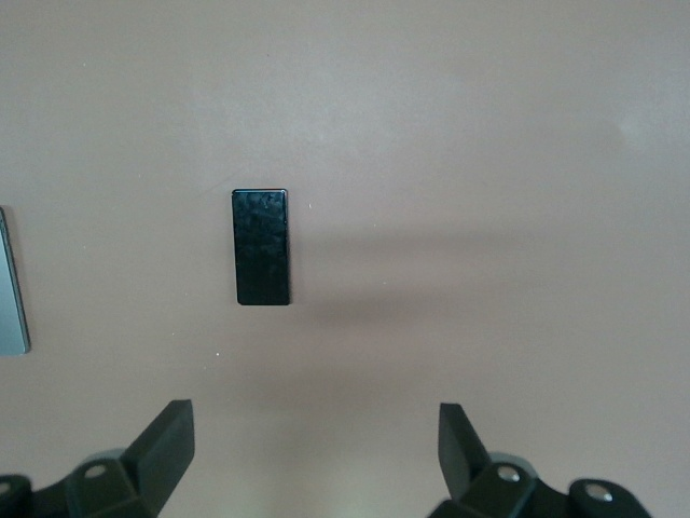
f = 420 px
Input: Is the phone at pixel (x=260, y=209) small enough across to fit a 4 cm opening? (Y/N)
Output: N
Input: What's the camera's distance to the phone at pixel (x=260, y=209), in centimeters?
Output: The phone at pixel (x=260, y=209) has a depth from the camera of 55.0 cm.
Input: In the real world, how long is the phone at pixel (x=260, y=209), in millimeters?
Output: At its longest, the phone at pixel (x=260, y=209) measures roughly 156 mm.
